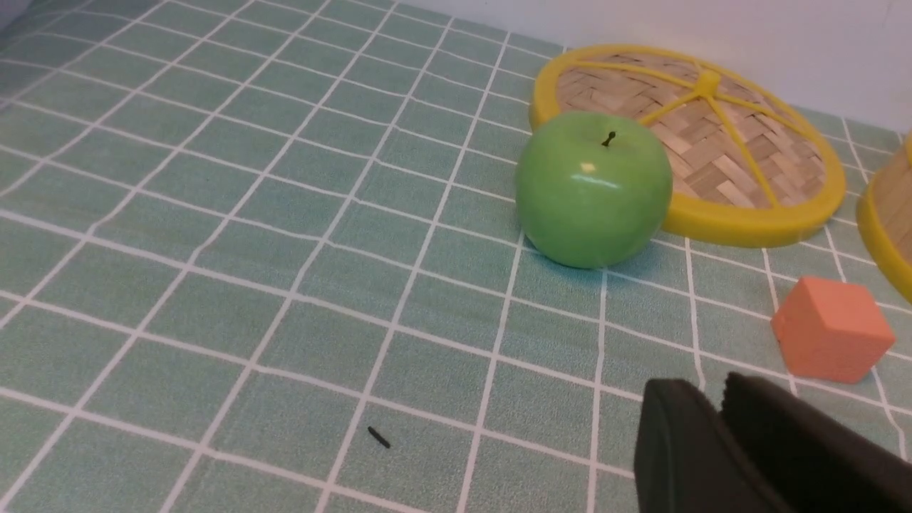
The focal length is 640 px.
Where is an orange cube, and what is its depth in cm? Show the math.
Location: (831, 328)
Edges: (824, 379), (841, 282)
Span in the image = sqrt((841 - 824)**2 + (379 - 282)**2) = 98 px
Real span ~ 4.8 cm
Depth = focal length * real span / span in the image = 640 * 4.8 / 98 = 31.3 cm
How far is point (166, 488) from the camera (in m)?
0.216
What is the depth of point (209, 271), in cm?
28.7
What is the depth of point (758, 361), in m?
0.319
